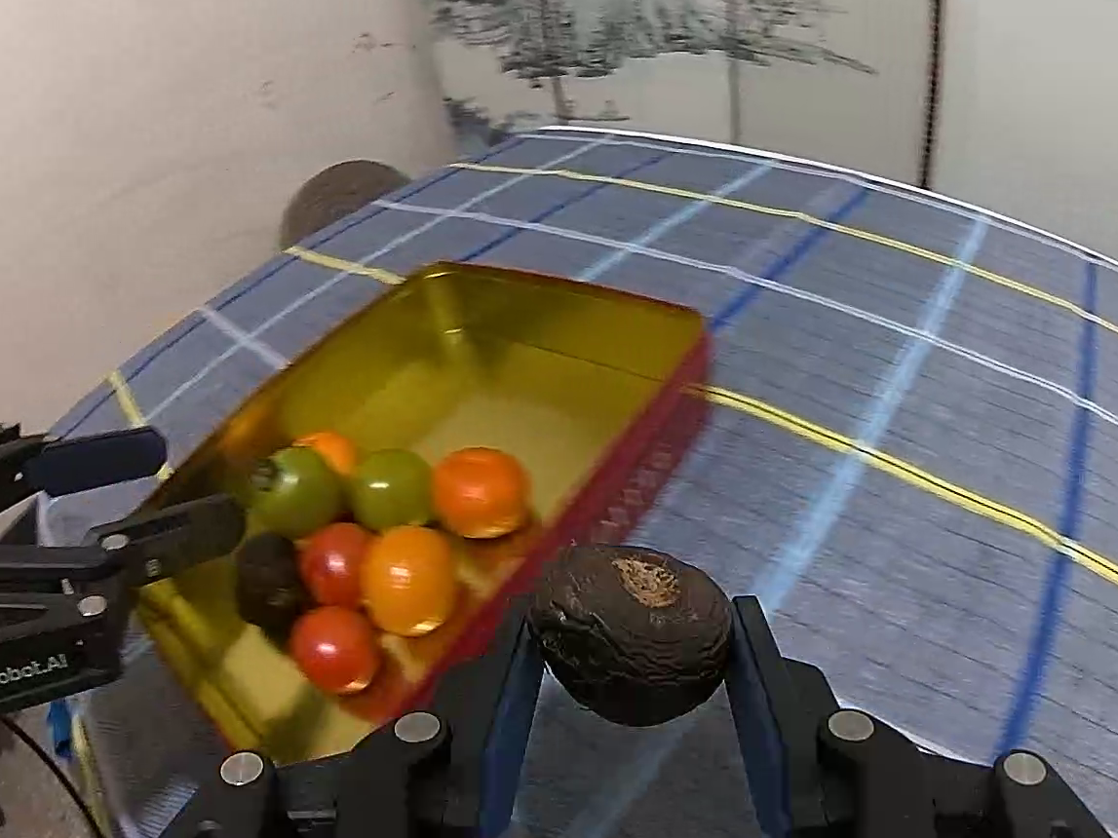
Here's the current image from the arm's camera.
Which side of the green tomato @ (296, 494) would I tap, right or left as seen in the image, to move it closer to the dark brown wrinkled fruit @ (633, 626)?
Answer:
Left.
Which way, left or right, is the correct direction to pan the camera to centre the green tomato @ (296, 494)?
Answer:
Left.
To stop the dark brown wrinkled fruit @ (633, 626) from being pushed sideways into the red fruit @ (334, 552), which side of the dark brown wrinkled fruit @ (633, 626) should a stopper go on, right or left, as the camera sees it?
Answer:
Left.
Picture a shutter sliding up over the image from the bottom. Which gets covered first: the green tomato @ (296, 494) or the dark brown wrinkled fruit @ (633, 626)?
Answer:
The dark brown wrinkled fruit.
